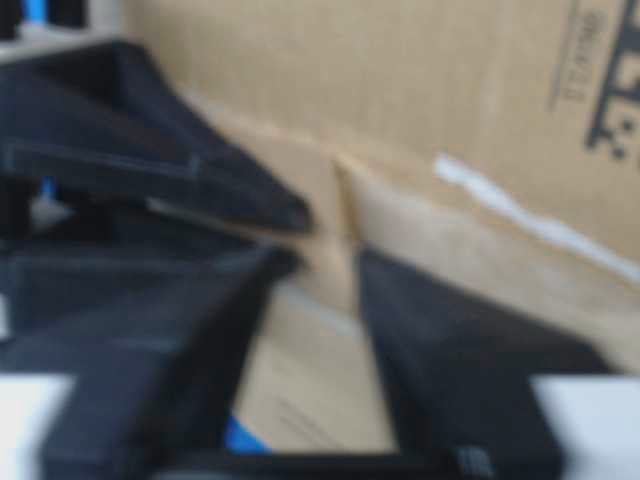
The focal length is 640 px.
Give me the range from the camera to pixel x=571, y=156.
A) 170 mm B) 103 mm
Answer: B) 103 mm
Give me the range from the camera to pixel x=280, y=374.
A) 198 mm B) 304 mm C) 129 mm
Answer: A) 198 mm
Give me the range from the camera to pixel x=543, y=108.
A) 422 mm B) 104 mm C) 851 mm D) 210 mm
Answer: B) 104 mm
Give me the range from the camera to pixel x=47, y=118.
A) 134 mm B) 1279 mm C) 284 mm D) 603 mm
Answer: A) 134 mm
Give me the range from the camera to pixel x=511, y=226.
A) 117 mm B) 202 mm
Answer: A) 117 mm
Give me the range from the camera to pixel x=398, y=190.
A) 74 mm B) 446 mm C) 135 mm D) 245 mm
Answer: C) 135 mm
